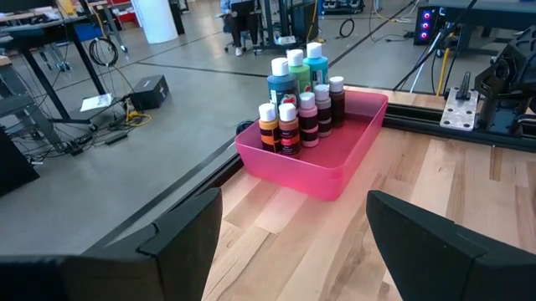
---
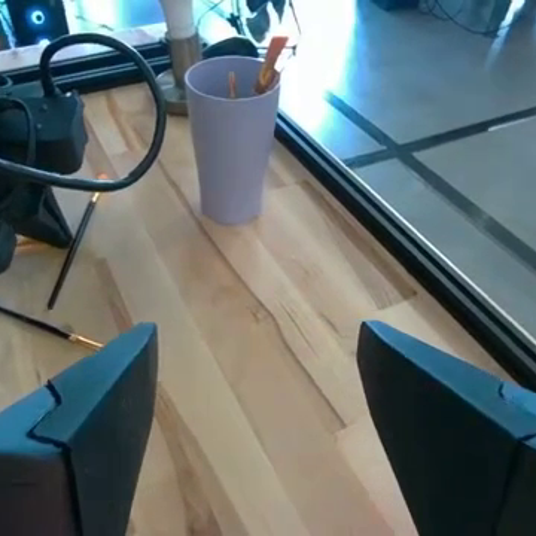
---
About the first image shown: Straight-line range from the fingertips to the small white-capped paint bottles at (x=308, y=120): 38.4 centimeters.
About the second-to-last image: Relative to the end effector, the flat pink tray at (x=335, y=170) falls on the right.
